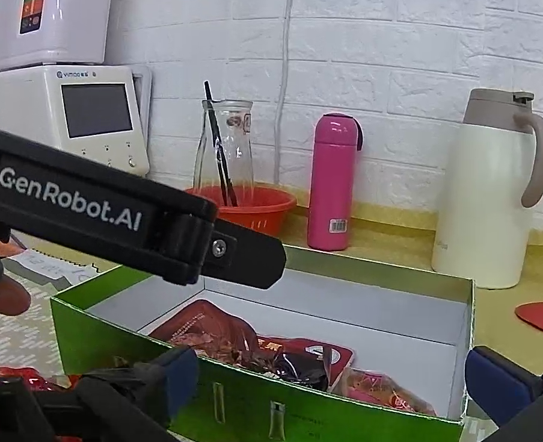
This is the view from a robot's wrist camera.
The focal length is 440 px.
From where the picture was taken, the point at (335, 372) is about 12.7 inches away.
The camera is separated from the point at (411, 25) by 24.6 inches.
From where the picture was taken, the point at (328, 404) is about 8.1 inches away.
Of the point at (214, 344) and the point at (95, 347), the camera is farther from the point at (214, 344).
